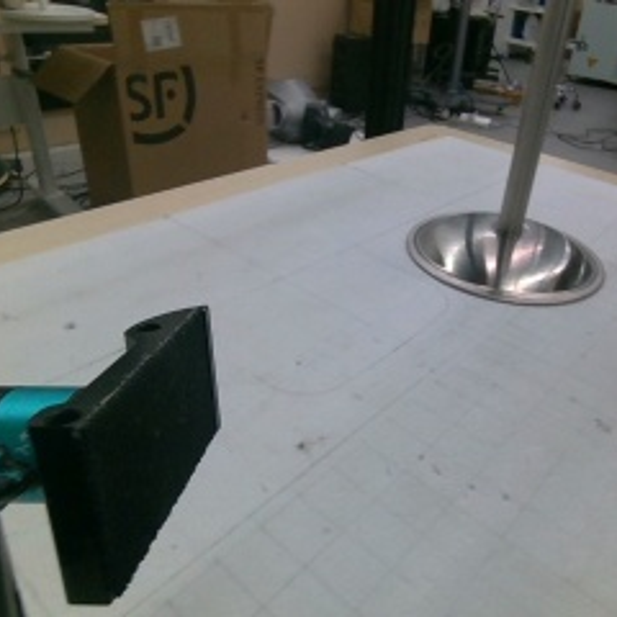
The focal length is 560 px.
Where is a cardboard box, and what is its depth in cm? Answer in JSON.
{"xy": [163, 88], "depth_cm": 156.6}
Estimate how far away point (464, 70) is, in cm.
401.3
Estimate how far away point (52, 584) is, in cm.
18.2
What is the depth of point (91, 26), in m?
1.317
